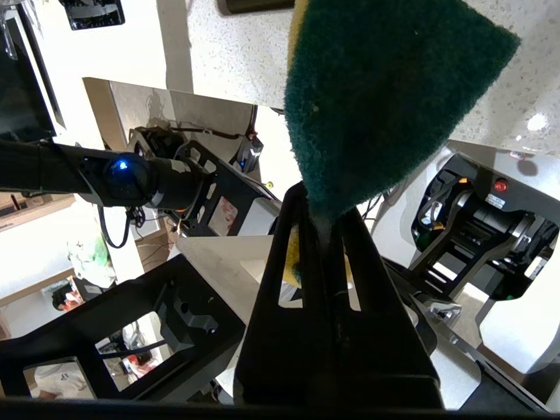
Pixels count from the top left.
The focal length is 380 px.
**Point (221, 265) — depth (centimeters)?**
32.9

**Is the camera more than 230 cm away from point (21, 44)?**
No.

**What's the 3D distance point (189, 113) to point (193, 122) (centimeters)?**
7.6

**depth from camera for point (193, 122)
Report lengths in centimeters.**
229.3

